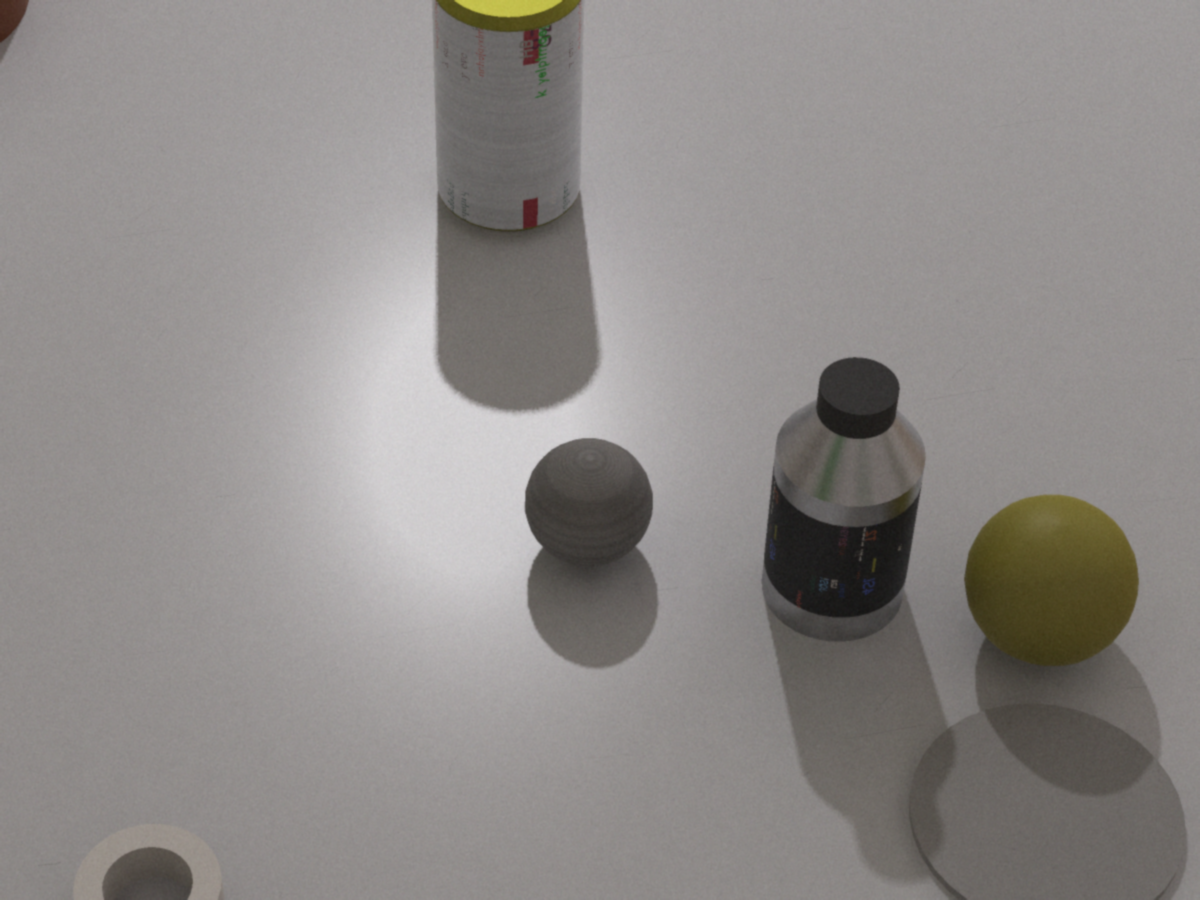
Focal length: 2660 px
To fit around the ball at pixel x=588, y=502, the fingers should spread 5.0 cm.
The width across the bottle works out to 5.6 cm.
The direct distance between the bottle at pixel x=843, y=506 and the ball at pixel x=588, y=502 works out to 10.5 cm.
